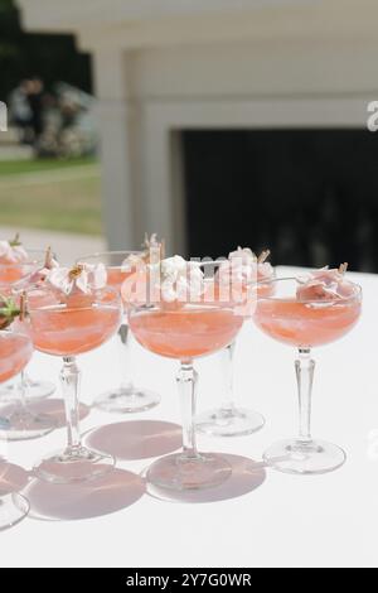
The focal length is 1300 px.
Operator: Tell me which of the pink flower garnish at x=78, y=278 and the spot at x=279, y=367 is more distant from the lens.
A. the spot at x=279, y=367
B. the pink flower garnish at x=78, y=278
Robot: A.
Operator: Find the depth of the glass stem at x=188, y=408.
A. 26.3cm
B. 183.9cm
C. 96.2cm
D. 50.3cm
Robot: C.
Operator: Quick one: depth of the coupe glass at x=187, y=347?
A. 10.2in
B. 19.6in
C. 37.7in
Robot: C.
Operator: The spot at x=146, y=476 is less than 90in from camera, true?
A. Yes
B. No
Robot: A.
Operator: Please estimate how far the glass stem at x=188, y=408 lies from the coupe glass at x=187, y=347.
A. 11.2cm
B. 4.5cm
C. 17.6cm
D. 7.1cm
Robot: B.
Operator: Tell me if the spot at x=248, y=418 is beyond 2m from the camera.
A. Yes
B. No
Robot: B.
